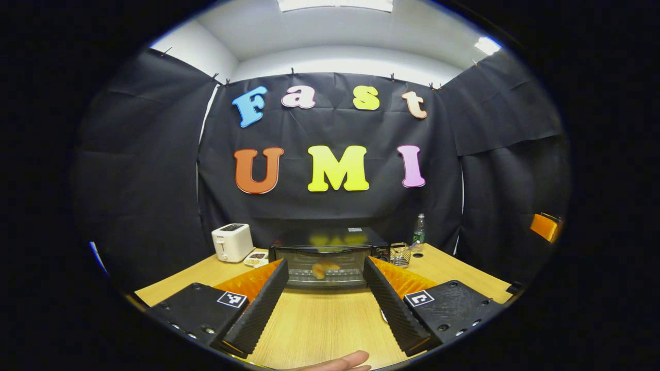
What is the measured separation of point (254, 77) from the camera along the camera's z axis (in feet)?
3.092

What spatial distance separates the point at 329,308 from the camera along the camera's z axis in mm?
319

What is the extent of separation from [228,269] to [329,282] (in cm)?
38.3

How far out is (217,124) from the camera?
2.625ft

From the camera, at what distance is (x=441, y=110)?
2.882ft

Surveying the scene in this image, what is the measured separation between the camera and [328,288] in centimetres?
39.6

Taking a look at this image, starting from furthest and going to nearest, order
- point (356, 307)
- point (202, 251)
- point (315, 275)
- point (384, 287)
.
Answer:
point (202, 251), point (315, 275), point (356, 307), point (384, 287)

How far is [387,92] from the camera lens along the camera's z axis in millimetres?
924

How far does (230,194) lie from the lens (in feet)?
2.668

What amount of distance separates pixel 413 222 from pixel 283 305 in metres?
0.809

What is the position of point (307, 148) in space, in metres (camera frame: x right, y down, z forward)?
(-0.111, -0.256, 0.876)

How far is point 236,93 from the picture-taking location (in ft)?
2.770

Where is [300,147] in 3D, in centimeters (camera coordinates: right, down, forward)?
(-14.8, -26.0, 87.3)

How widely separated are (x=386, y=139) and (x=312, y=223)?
686 mm

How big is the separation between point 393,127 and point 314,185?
62.0 centimetres

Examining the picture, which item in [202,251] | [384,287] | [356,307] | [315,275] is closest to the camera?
[384,287]

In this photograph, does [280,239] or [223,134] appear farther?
[223,134]

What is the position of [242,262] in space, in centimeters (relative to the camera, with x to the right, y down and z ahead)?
(-34.7, 33.8, 53.9)

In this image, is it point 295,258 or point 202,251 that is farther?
point 202,251

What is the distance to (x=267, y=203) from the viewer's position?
83.0 centimetres

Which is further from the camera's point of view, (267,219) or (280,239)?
(267,219)

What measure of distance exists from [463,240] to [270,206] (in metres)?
1.210

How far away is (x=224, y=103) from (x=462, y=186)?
1.734 meters
